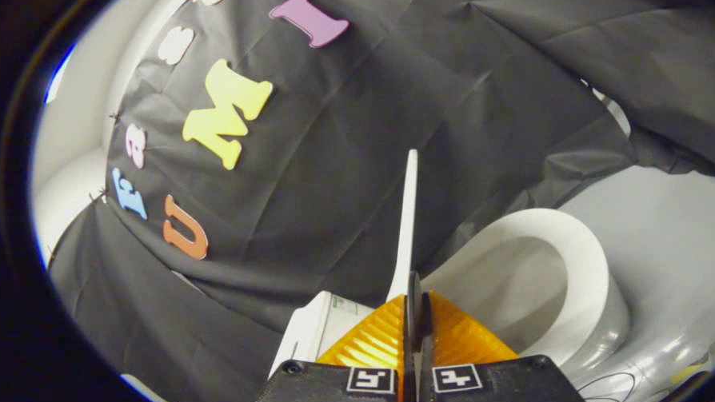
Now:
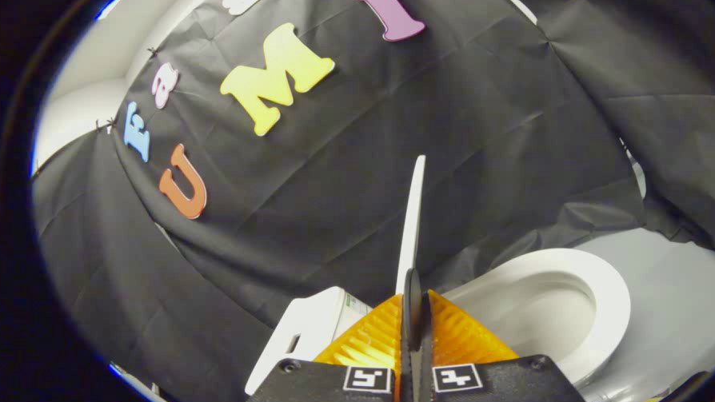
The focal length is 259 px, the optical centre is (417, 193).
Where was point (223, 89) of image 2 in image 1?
[186, 136]
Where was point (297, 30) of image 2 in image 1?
[230, 63]
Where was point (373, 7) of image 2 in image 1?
[292, 21]
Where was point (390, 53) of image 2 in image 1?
[322, 59]
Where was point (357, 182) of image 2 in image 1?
[331, 187]
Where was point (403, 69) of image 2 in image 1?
[339, 70]
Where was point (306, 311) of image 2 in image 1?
[304, 319]
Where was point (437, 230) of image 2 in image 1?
[424, 214]
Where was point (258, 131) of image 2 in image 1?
[227, 165]
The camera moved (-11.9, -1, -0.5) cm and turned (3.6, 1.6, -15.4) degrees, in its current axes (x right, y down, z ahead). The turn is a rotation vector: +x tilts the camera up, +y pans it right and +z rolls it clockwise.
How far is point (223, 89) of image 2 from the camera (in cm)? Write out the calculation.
Same point in image 1: (186, 136)
Lens distortion: too large to triangulate
Depth by eye ≈ 73.9 cm
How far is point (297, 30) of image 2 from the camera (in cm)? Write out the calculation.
Same point in image 1: (230, 63)
Lens distortion: too large to triangulate
Depth by eye ≈ 69.7 cm
